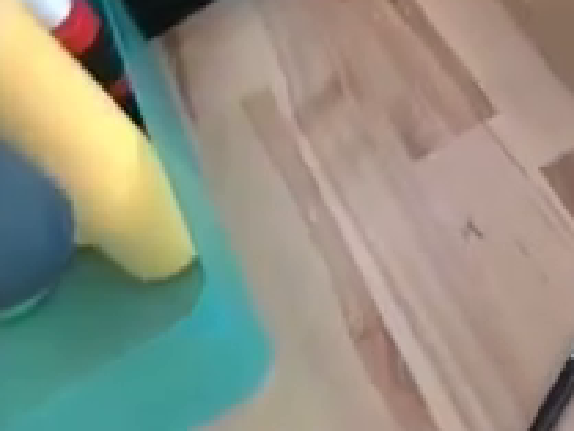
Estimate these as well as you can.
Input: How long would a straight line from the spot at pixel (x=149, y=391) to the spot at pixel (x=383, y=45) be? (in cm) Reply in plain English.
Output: A straight line from the spot at pixel (x=149, y=391) to the spot at pixel (x=383, y=45) would be 21.3 cm long.
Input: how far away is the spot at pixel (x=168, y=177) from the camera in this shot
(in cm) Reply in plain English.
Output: The range from the camera to the spot at pixel (x=168, y=177) is 36.8 cm.
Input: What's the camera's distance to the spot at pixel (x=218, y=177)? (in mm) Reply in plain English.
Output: From where the picture was taken, the spot at pixel (x=218, y=177) is about 455 mm away.
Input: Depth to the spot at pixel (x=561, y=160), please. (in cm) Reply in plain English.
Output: The spot at pixel (x=561, y=160) sits 36.9 cm from the camera.
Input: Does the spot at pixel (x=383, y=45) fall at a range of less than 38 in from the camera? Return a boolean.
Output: true
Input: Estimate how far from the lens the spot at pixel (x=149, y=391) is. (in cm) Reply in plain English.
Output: The distance between the lens and the spot at pixel (x=149, y=391) is 34.6 cm.
